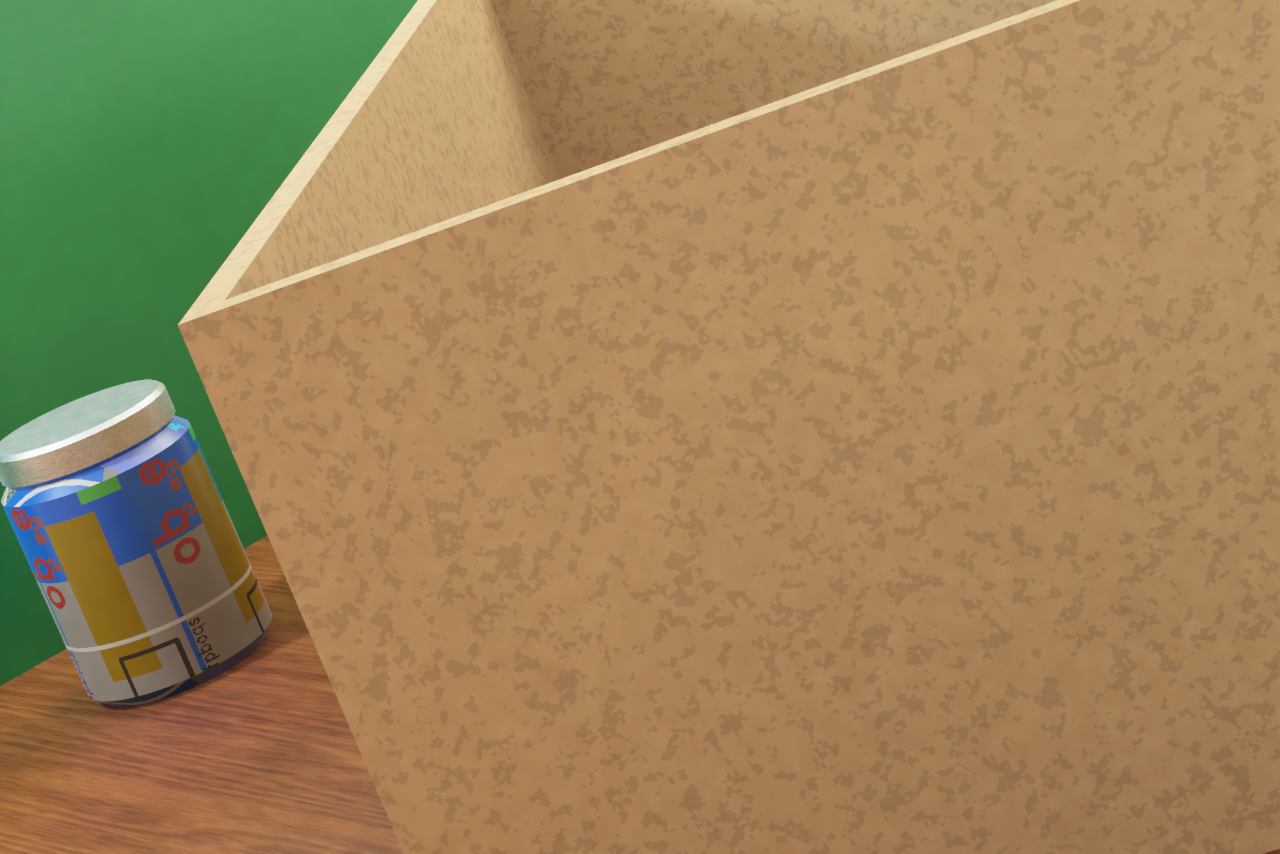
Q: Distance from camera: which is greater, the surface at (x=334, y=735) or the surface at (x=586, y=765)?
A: the surface at (x=334, y=735)
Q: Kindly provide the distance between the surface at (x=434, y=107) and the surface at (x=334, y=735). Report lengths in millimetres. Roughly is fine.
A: 229 mm
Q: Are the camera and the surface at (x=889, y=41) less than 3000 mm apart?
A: yes
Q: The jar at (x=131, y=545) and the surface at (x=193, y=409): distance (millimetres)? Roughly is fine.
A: 193 mm
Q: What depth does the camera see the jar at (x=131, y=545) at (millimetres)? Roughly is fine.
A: 1278 mm
